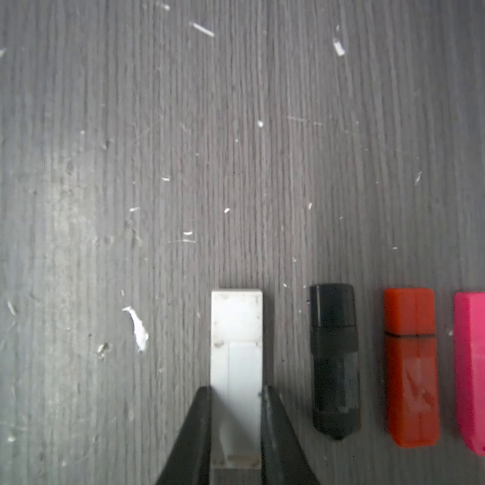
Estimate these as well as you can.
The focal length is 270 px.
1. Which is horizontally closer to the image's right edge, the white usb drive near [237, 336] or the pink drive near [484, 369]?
the pink drive
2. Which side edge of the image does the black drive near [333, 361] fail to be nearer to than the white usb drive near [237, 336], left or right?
left
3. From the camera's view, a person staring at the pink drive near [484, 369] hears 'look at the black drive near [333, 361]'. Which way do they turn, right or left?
left
